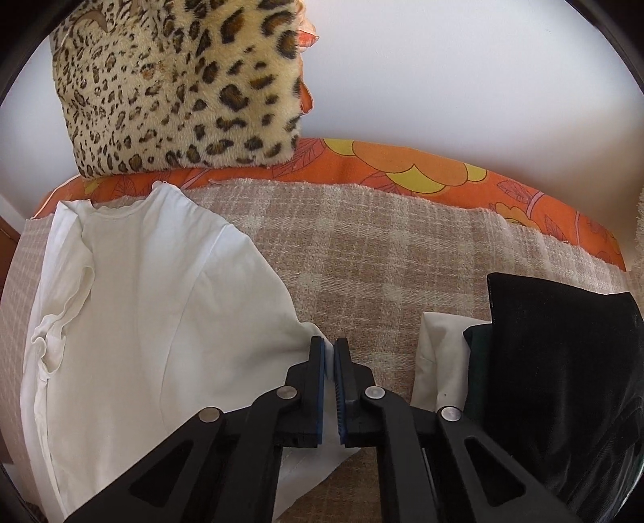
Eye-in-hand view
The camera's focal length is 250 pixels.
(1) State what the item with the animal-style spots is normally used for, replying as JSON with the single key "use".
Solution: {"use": "resting or supporting the head or back"}
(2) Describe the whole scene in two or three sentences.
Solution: A white garment is spread out on a beige checked blanket, with a leopard-print cushion behind it and an orange flowered fabric along the back edge. Folded dark and pale items lie on the right. A black two-fingered gripper reaches in from the bottom, over the edge of the white garment.
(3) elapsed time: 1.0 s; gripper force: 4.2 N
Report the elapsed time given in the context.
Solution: The elapsed time is 1.0 s.
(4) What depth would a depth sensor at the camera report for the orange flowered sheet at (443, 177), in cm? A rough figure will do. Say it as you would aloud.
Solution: eighteen centimetres
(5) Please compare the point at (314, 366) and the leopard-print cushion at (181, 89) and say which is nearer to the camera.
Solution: the point at (314, 366)
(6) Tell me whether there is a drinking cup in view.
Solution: No, there is no drinking cup in view.
